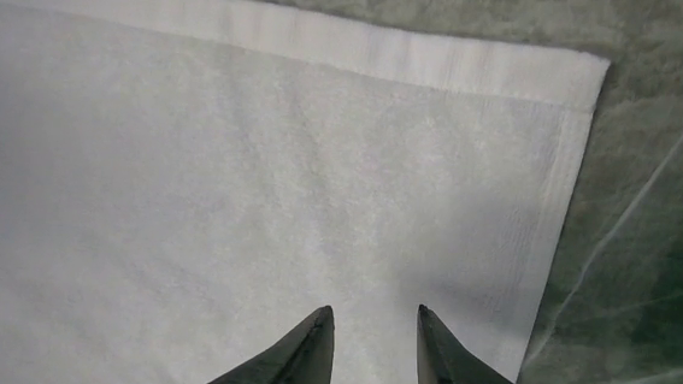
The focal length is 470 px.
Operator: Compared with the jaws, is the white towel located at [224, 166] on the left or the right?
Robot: left
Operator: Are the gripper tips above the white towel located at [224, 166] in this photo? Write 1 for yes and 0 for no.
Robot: 0
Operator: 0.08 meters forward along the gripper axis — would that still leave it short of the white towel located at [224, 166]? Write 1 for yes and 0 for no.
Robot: 0
